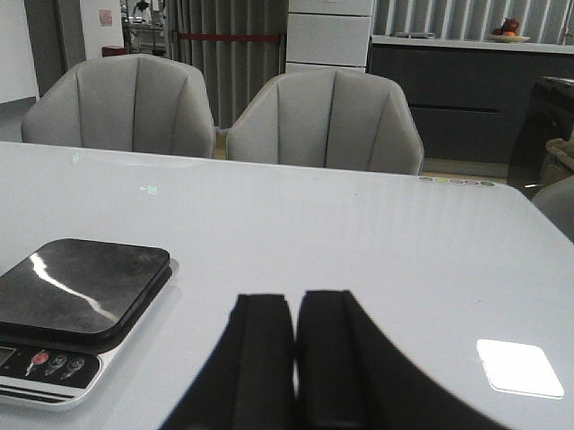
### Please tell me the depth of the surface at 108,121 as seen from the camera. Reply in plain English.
The surface at 108,121 sits about 119.7cm away.

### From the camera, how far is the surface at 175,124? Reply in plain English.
I'd say 115.7cm.

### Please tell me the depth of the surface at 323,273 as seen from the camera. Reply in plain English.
That's 51.0cm.

